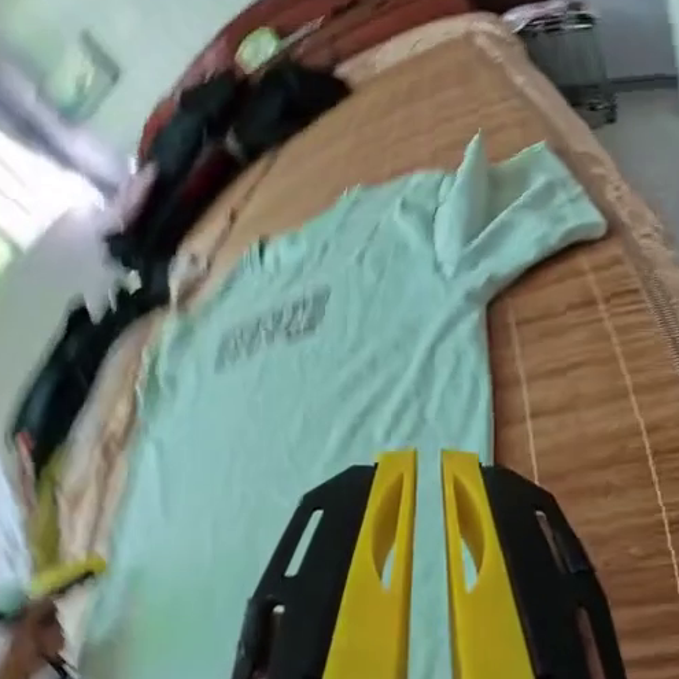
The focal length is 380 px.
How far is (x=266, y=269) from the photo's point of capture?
627 mm

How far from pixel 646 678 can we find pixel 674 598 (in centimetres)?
4.0

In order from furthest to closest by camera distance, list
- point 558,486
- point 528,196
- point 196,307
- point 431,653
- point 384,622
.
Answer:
point 196,307
point 528,196
point 558,486
point 431,653
point 384,622

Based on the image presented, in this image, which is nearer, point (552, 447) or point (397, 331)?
point (552, 447)

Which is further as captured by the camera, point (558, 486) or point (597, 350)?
point (597, 350)

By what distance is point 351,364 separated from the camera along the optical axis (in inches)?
13.96

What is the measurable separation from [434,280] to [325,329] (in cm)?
12.8

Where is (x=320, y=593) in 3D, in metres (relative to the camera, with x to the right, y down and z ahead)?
(-0.006, 0.049, 0.065)

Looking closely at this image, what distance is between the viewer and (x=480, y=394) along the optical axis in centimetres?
23.9

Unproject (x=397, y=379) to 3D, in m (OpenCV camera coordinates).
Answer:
(0.046, 0.031, 0.305)

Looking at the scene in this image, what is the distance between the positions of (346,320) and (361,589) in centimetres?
34.6

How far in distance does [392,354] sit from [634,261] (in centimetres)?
20.9

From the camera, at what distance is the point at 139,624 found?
0.336 m

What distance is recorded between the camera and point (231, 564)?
11.76 inches

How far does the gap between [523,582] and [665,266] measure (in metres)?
0.293

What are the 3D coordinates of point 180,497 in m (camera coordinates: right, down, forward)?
(-0.199, 0.171, 0.421)

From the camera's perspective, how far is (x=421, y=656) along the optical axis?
0.149 meters

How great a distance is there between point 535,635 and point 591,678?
0.044ft

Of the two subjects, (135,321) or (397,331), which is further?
(135,321)

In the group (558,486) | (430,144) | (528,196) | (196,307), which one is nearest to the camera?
(558,486)

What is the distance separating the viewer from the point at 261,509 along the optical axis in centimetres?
31.6

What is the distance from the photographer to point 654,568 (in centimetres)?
11.1

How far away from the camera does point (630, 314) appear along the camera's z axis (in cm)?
21.2
